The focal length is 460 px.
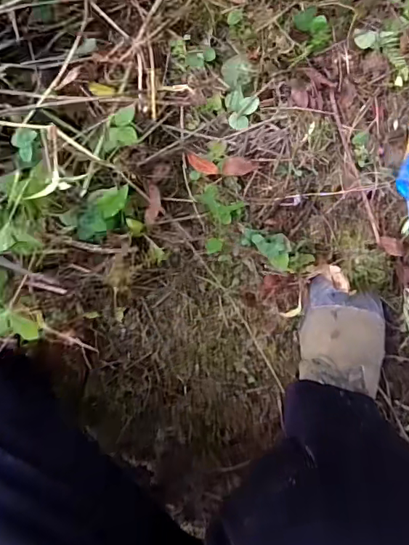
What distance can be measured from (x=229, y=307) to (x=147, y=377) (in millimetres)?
114

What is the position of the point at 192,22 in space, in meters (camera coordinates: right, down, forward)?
(-0.012, -0.219, 0.370)

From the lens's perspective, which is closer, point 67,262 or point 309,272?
point 67,262

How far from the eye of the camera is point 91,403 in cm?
56.6

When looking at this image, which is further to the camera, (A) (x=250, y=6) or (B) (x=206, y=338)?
(B) (x=206, y=338)

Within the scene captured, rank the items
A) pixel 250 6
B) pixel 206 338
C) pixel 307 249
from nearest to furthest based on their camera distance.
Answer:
pixel 250 6
pixel 307 249
pixel 206 338

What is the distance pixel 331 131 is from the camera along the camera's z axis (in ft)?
1.313

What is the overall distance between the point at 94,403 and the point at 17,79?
34.7 cm

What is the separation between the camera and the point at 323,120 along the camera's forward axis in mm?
398

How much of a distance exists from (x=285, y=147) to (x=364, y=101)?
3.69 inches

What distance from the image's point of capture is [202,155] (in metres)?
0.415

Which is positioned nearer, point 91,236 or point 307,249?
point 91,236

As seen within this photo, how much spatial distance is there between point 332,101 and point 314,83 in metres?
0.024

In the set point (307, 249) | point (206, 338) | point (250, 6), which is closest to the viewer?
point (250, 6)

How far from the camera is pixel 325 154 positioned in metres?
0.404

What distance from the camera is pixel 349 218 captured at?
454mm

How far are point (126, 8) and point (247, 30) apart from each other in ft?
0.359

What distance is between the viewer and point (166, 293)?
1.686ft

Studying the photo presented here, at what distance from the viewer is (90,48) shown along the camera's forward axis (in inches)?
15.51

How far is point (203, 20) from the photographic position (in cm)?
37.0

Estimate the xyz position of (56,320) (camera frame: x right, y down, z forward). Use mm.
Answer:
(-127, 34, 453)

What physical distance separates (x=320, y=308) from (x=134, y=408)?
0.229 metres

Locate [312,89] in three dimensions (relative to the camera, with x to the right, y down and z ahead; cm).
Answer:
(10.1, -17.1, 39.8)
